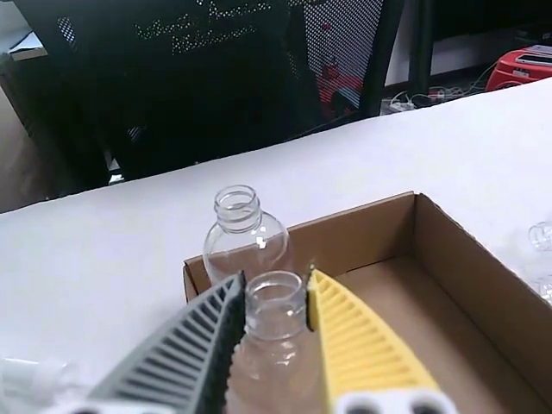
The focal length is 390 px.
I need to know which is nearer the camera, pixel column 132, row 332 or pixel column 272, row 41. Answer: pixel column 132, row 332
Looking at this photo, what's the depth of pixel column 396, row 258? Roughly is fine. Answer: about 295 millimeters
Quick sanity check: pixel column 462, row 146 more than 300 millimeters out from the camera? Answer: yes
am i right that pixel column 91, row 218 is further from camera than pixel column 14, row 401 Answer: yes
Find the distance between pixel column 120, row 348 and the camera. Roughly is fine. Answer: about 272 millimeters
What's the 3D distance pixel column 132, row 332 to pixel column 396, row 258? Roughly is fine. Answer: about 202 millimeters
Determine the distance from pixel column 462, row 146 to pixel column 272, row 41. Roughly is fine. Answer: about 332 millimeters
